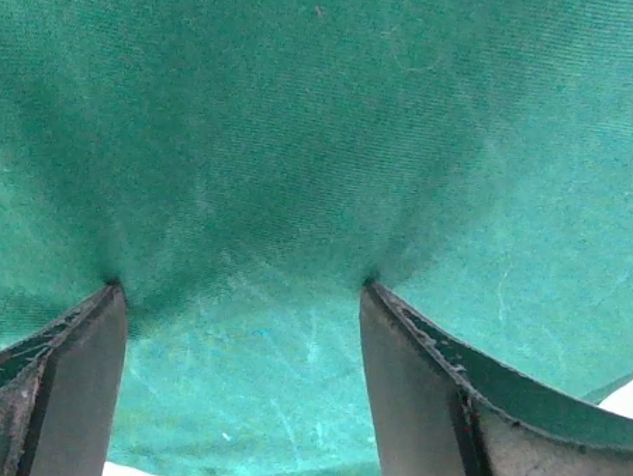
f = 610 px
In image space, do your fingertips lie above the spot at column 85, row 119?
no

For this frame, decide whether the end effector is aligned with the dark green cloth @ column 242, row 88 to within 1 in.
no

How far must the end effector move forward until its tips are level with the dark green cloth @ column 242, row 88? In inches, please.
0.3

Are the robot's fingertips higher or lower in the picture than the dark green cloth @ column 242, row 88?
lower

